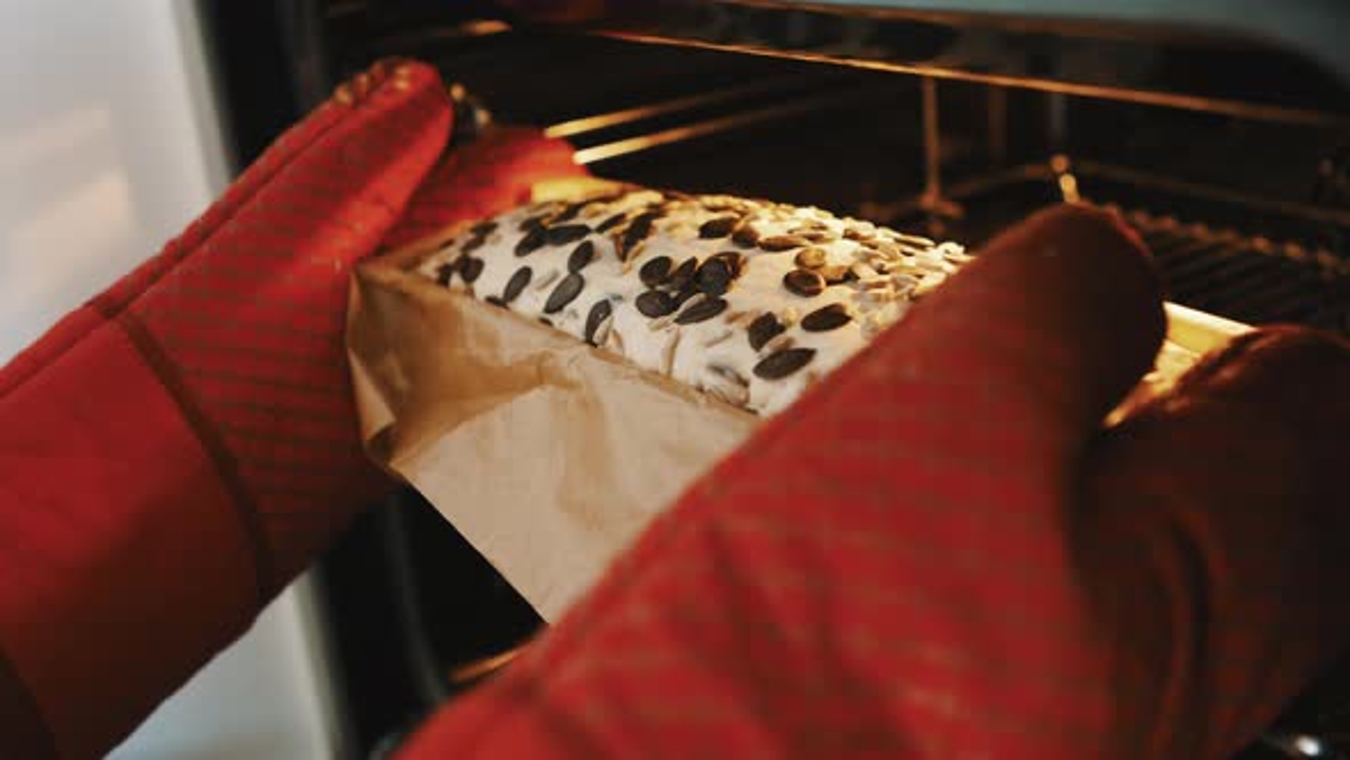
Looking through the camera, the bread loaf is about 26.5 inches away.
